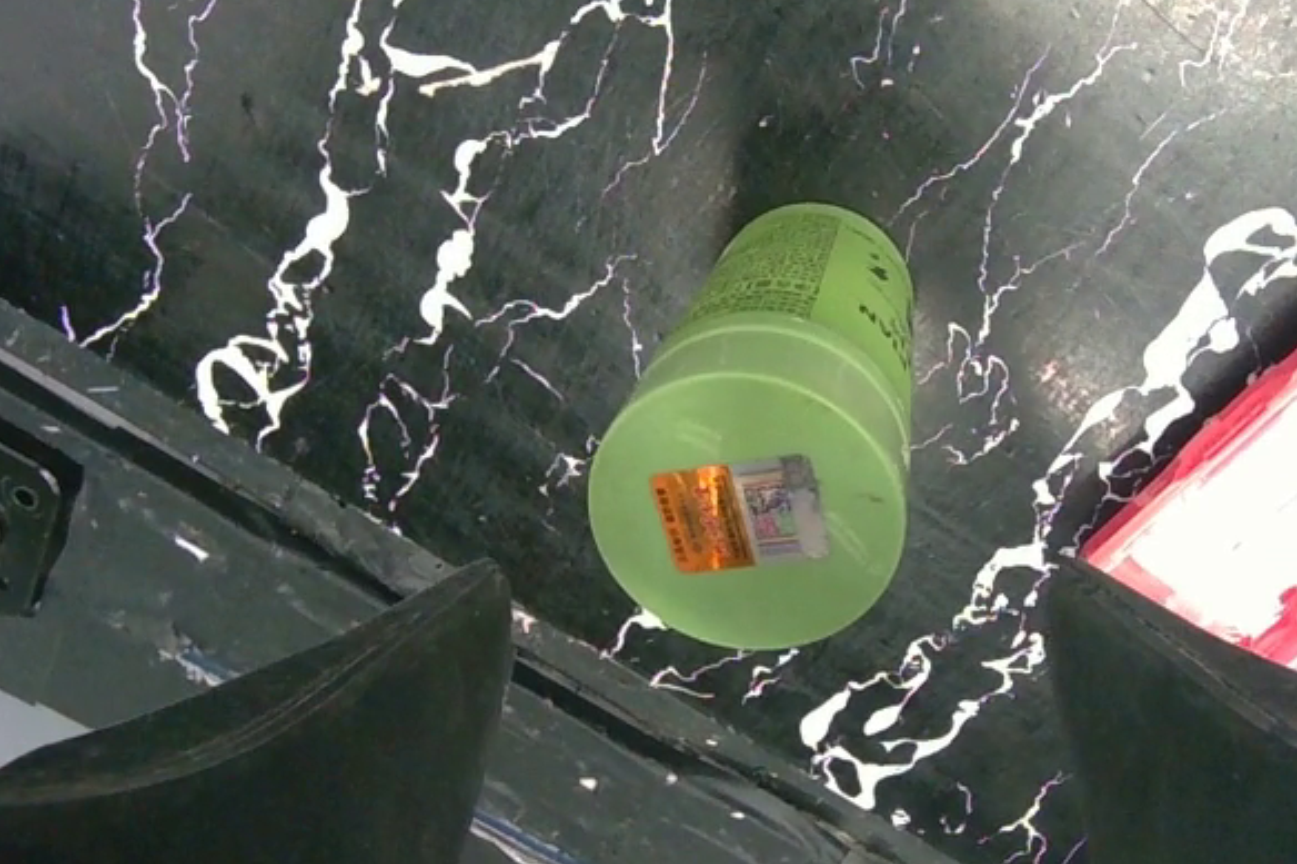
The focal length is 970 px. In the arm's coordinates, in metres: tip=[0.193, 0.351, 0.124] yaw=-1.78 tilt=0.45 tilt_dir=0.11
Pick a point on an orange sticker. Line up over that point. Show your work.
Orange sticker: at (698, 498)
Spot straight below the gripper: (776, 570)
Error right in the image ≈ -0.012 m
Error up in the image ≈ 0.012 m
Image right, in the arm's axes = (cos(yaw), sin(yaw)) = (cos(-1.78), sin(-1.78)) = (-0.208, -0.978)
Image up, in the arm's axes = (-sin(yaw), cos(yaw)) = (0.978, -0.208)
Move = error right × image right + error up × image up = -0.012 × (-0.208, -0.978) + 0.012 × (0.978, -0.208) = (0.014, 0.009) m
New position = tip + move = (0.193, 0.351) + (0.014, 0.009) = (0.207, 0.360) m
Length of the move = √(0.014² + 0.009²) = 0.017 m
Lined up already (within 0.02 m)? 0.017 < 0.02, so yes
